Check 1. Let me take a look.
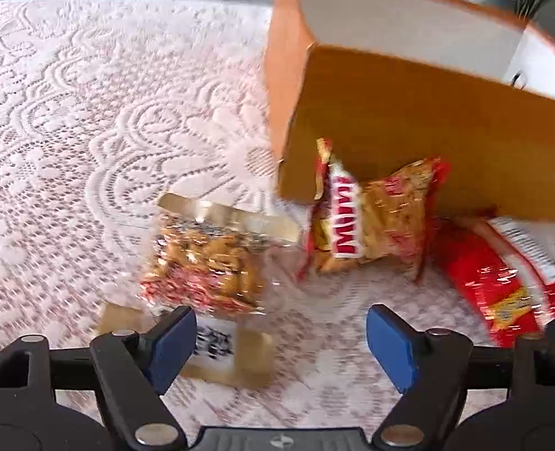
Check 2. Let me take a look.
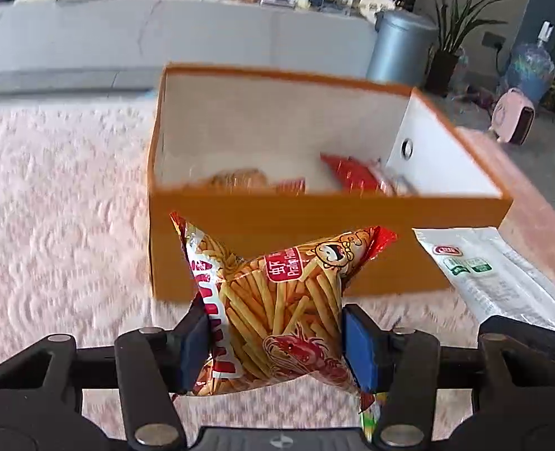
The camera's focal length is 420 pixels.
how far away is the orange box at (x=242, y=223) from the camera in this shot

27.1 cm

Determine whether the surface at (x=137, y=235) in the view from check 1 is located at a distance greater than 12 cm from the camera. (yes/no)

yes

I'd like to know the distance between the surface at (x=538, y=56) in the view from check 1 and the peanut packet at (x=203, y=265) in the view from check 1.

41.6 cm

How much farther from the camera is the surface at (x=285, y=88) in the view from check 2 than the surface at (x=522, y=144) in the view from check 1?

18.8 cm

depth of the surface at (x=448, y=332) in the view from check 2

34.8 cm

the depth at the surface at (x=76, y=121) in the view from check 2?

49.9 cm

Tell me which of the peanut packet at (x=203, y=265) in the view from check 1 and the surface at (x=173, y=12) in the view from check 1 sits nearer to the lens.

the peanut packet at (x=203, y=265) in the view from check 1

